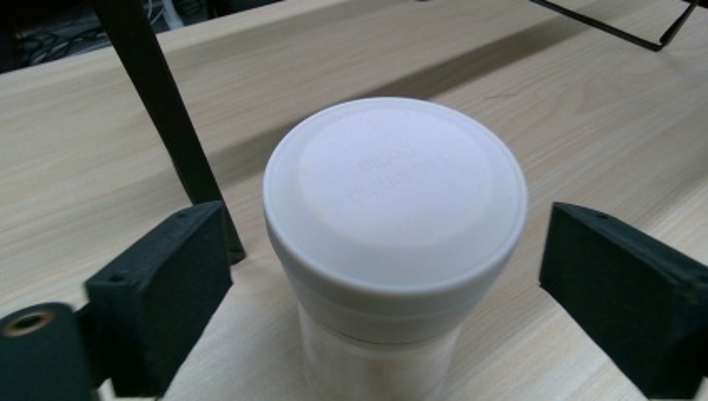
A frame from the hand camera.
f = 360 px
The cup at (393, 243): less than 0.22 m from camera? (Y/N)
Y

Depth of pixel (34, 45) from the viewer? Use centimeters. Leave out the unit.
191.2

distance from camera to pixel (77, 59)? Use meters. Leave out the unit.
0.464

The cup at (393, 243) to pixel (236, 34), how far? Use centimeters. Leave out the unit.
50.4

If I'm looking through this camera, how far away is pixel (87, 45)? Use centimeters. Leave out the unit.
192.1

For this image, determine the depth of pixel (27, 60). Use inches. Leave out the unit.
72.1

